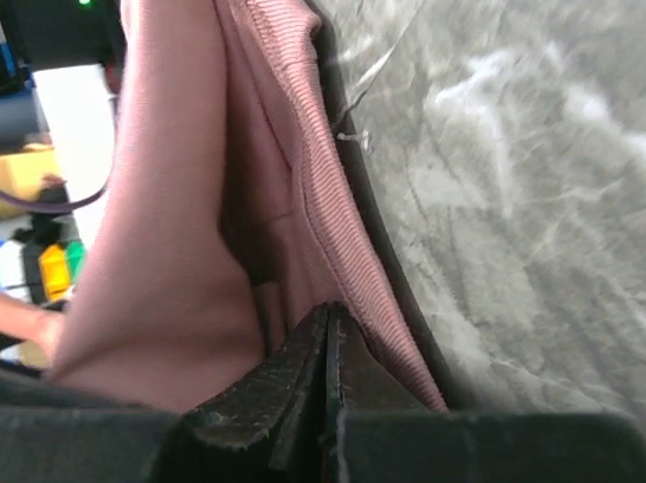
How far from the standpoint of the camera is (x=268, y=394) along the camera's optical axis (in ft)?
0.286

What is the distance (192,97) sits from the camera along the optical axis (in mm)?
143

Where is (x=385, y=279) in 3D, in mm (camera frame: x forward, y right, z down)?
(116, 13, 8)

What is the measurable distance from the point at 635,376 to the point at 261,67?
0.114 m

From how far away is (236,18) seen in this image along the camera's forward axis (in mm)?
148

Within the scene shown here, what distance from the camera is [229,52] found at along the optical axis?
0.501 feet

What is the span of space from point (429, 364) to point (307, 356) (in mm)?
27

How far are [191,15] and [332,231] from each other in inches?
2.82

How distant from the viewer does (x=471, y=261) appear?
9.2 centimetres

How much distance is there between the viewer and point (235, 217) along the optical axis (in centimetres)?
15.9

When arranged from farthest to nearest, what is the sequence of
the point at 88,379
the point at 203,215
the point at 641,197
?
the point at 203,215
the point at 88,379
the point at 641,197

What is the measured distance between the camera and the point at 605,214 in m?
0.065

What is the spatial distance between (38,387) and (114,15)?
0.393 metres

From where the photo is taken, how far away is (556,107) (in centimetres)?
6.8

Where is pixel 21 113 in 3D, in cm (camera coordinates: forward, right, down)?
(284.3, -153.0, -65.3)

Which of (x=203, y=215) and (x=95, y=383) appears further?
(x=203, y=215)

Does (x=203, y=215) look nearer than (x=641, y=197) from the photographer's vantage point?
No

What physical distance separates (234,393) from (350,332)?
0.039 meters

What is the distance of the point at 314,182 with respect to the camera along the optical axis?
130 mm

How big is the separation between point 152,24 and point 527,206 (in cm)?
11.0

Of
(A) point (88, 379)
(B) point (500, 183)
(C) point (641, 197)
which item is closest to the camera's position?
(C) point (641, 197)

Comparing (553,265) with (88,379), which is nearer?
(553,265)

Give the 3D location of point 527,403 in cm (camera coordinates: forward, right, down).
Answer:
(8.7, 3.4, 2.7)
